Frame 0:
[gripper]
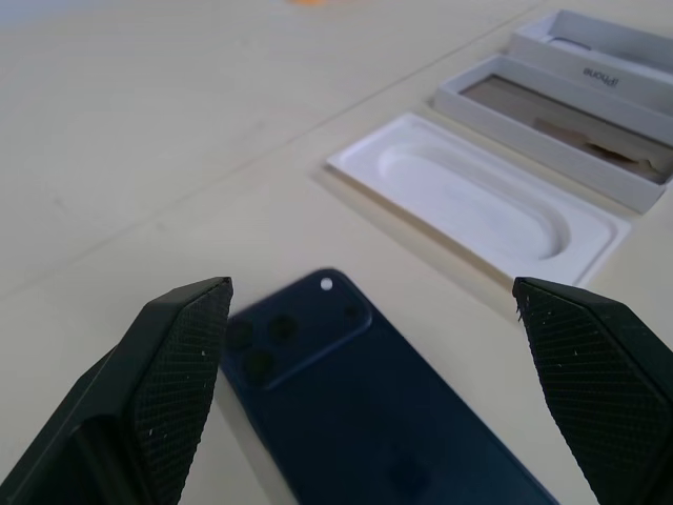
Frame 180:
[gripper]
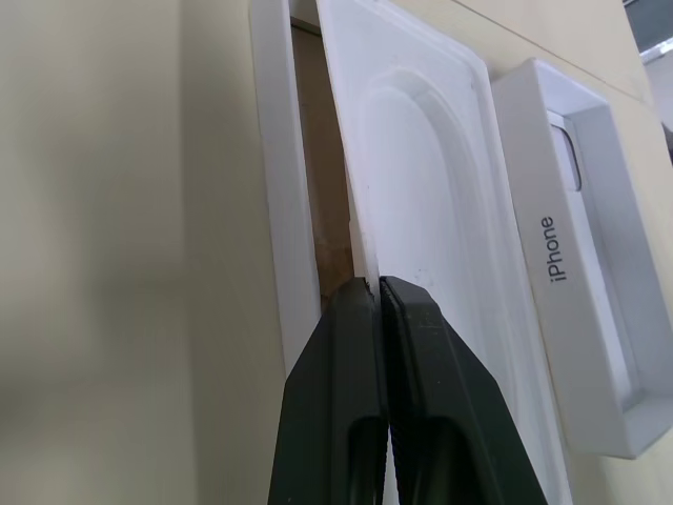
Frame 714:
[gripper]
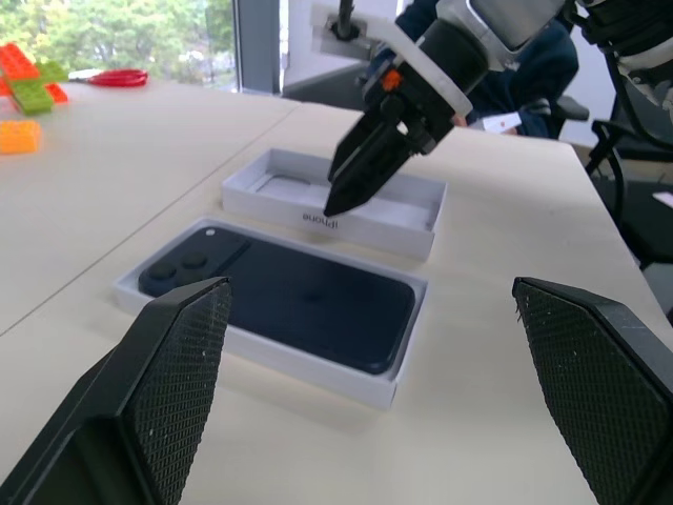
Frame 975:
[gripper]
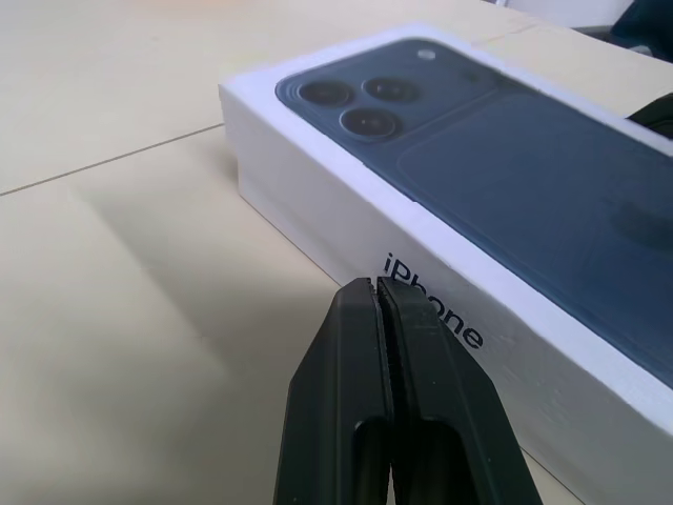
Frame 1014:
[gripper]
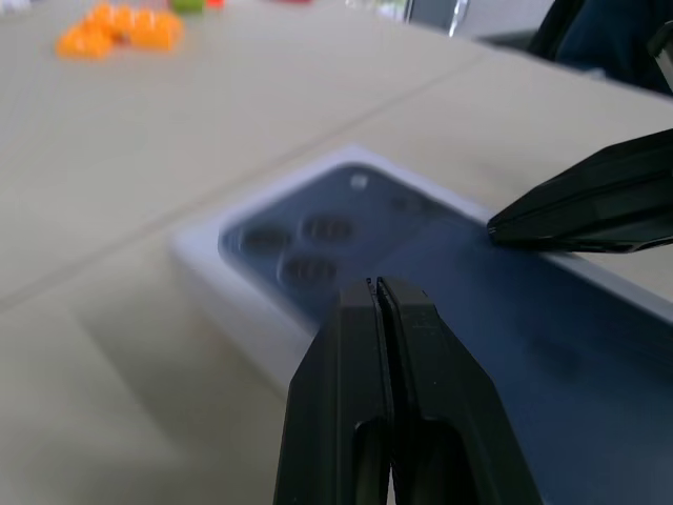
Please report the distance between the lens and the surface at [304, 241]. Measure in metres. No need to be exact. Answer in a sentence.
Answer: The camera's distance to the surface at [304, 241] comes out to 0.13 meters.
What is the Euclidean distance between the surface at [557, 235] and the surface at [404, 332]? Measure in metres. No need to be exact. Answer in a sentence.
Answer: In the real scene, the surface at [557, 235] and the surface at [404, 332] are separated by 0.08 meters, point to point.
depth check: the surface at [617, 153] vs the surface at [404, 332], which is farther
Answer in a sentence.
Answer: Of the two, the surface at [617, 153] and the surface at [404, 332], the farther is the surface at [617, 153].
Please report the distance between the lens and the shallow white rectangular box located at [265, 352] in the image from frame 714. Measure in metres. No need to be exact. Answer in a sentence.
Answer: The camera's distance to the shallow white rectangular box located at [265, 352] in the image from frame 714 comes out to 0.22 meters.
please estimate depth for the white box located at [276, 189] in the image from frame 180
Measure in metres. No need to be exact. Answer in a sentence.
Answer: From the lens, the white box located at [276, 189] in the image from frame 180 is about 0.12 meters away.
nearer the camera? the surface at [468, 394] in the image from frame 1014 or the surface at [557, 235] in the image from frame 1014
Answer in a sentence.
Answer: Out of the surface at [468, 394] in the image from frame 1014 and the surface at [557, 235] in the image from frame 1014, closest to the camera is the surface at [468, 394] in the image from frame 1014.
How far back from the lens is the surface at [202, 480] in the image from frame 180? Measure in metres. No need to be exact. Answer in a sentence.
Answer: Along the camera's viewing axis, the surface at [202, 480] in the image from frame 180 is 0.09 meters out.
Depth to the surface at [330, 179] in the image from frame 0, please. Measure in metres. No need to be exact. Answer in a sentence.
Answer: The range from the camera to the surface at [330, 179] in the image from frame 0 is 0.28 meters.
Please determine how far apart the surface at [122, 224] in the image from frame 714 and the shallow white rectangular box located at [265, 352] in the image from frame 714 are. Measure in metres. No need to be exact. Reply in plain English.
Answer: Straight-line distance, the surface at [122, 224] in the image from frame 714 to the shallow white rectangular box located at [265, 352] in the image from frame 714: 0.18 meters.
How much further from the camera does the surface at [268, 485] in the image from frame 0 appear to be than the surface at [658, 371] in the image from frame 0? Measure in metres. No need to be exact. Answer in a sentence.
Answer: How much farther the surface at [268, 485] in the image from frame 0 is than the surface at [658, 371] in the image from frame 0 from the camera: 0.10 meters.
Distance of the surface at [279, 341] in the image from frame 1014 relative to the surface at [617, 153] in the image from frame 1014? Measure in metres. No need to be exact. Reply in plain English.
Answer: Straight-line distance, the surface at [617, 153] in the image from frame 1014 to the surface at [279, 341] in the image from frame 1014: 0.11 meters.
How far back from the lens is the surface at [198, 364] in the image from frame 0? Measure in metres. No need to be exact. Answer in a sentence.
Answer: The surface at [198, 364] in the image from frame 0 is at a depth of 0.08 meters.
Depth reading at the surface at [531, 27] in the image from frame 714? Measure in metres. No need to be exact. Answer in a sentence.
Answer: As far as I can tell, the surface at [531, 27] in the image from frame 714 is 0.24 meters from the camera.
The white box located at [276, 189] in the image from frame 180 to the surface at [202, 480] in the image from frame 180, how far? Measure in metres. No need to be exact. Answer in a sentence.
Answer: The surface at [202, 480] in the image from frame 180 lies at a distance from the white box located at [276, 189] in the image from frame 180 of about 0.08 meters.
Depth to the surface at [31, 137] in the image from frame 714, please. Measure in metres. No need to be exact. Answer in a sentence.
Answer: Along the camera's viewing axis, the surface at [31, 137] in the image from frame 714 is 0.41 meters out.
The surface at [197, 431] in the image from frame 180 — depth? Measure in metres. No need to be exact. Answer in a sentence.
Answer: The range from the camera to the surface at [197, 431] in the image from frame 180 is 0.10 meters.
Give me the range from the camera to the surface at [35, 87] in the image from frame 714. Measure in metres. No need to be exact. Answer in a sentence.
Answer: In camera coordinates, the surface at [35, 87] in the image from frame 714 has a depth of 0.48 meters.
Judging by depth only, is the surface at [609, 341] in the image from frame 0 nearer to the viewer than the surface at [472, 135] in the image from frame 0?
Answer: yes
